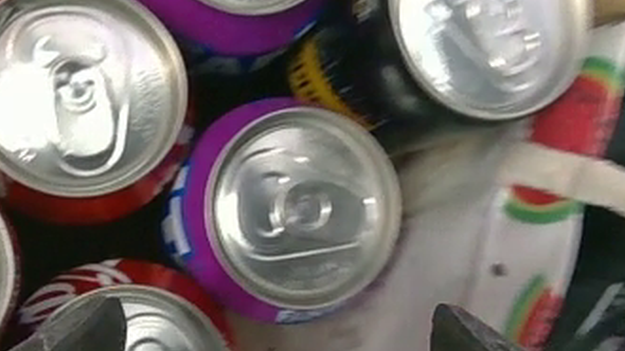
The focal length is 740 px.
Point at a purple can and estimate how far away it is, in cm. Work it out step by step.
Position in the image: (283, 205)
Edge pixels: (192, 157), (383, 270)
Size in the image = √((383 - 192)² + (270 - 157)²) = 222 px
Real size ≈ 6.0 cm
Depth = focal length · real size / size in the image = 740 · 6.0 / 222 = 20.0 cm
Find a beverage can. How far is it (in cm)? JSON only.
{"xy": [69, 88], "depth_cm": 18.2}
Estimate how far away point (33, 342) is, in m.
0.12
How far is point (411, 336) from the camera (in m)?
0.20
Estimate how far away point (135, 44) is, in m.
0.19
